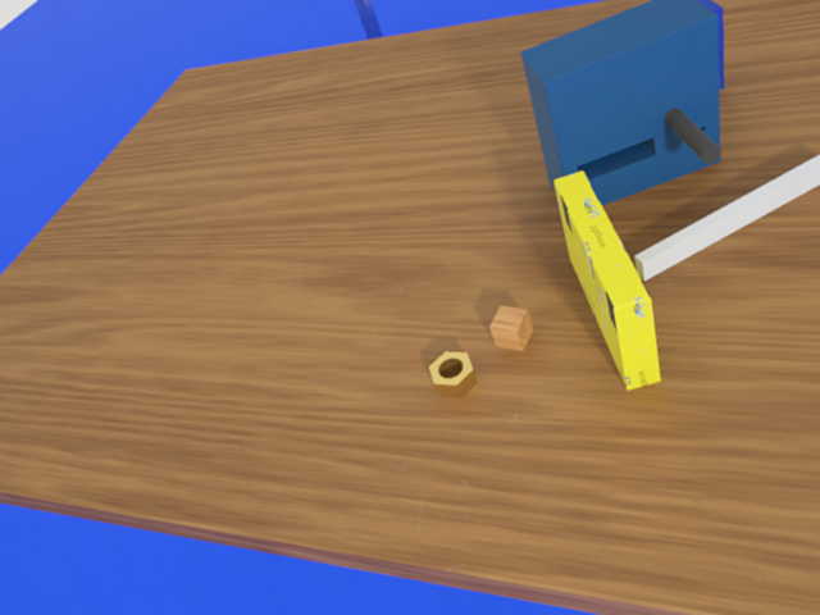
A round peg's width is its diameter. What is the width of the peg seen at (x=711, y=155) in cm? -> Approx. 1.5 cm.
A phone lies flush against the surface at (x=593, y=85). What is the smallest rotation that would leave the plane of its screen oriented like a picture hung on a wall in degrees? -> Approx. 0°.
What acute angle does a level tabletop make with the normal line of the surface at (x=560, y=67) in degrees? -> Approx. 90°.
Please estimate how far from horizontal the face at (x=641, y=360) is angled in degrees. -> Approx. 90°.
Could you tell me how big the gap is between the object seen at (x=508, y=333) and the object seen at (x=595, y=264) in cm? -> Approx. 5.0 cm.
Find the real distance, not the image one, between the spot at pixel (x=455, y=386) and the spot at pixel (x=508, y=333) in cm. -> Approx. 6.0 cm.
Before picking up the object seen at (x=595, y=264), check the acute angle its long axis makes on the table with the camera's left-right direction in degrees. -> Approx. 83°.
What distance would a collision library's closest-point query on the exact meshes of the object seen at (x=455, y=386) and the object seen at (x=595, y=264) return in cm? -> Approx. 10.4 cm.
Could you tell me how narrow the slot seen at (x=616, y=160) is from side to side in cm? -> Approx. 1.9 cm.
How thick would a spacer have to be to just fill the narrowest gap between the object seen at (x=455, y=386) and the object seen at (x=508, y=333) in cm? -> Approx. 2.6 cm.
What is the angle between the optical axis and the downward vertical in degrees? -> Approx. 48°.
